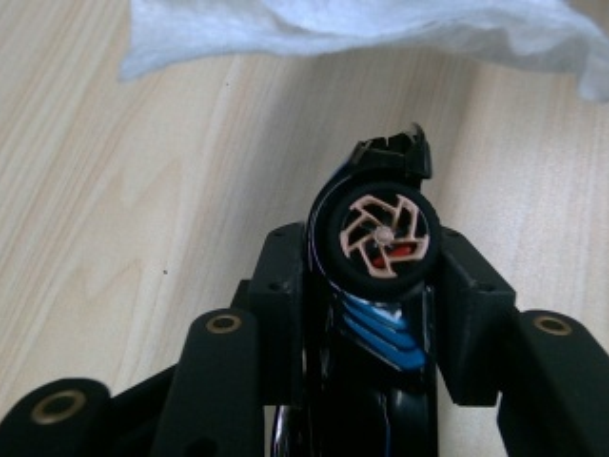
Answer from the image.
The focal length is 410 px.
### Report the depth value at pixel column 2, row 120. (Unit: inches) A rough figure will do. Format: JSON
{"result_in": 7}

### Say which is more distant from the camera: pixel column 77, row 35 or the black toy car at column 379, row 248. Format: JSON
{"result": "pixel column 77, row 35"}

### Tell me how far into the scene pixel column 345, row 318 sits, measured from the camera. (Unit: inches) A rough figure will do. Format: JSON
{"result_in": 3}

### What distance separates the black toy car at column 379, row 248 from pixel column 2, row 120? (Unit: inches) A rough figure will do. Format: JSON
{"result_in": 7}

